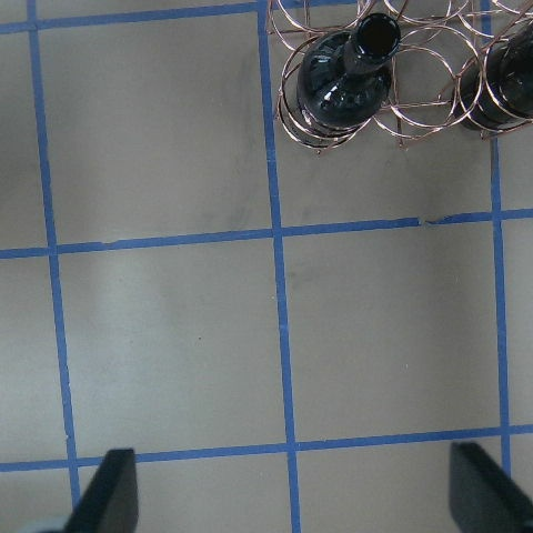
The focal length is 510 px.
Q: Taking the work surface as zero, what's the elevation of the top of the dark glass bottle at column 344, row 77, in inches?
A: 10.0 inches
